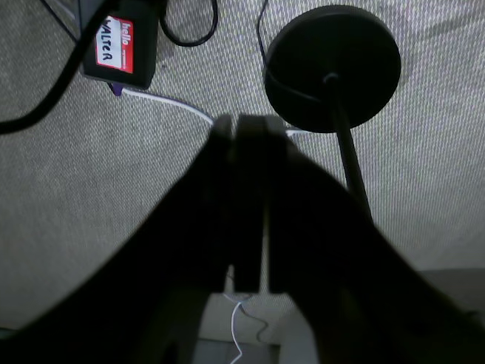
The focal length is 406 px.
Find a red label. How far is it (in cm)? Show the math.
Position in the image: (118, 49)
Edges: (114, 69), (115, 17)
Apparent span = sqrt((115 - 114)**2 + (69 - 17)**2) = 52 px
Actual span ~ 6.9 cm
Distance = focal length * actual span / apparent span = 406 * 6.9 / 52 = 53.9 cm
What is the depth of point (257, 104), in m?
0.696
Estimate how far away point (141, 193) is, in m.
0.868
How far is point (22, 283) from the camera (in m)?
1.151
